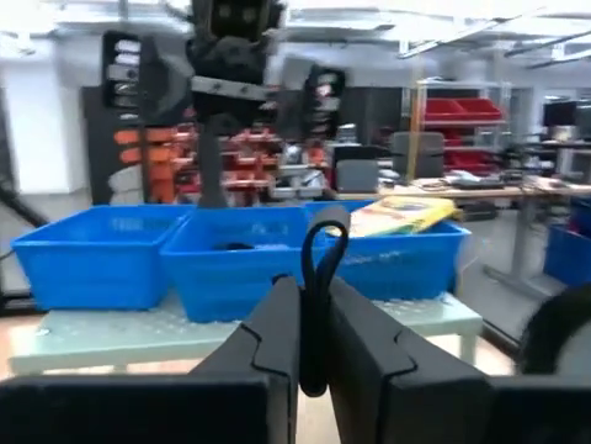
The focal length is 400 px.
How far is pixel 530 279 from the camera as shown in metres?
2.90

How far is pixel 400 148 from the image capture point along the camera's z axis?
3.14 meters

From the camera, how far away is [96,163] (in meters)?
3.41

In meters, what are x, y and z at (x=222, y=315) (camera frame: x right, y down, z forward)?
(-0.052, 0.065, 0.275)

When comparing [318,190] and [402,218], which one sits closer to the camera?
[402,218]

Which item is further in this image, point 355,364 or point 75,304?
point 75,304

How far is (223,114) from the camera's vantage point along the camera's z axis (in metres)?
0.31

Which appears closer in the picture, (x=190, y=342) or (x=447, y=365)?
(x=447, y=365)

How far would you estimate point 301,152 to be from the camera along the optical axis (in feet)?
7.57

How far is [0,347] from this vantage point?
1.681 ft

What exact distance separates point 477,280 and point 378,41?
9.798 ft

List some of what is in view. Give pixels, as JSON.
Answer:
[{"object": "small black clip", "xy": [321, 247]}]

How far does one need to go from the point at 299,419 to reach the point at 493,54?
5.17m

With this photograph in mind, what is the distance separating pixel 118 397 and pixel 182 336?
0.24 meters

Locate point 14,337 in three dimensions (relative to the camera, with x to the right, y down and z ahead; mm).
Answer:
(-406, 166, 538)

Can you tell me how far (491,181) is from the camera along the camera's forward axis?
8.590 feet

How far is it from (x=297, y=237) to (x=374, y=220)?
8.2 cm

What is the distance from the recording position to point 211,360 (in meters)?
0.06
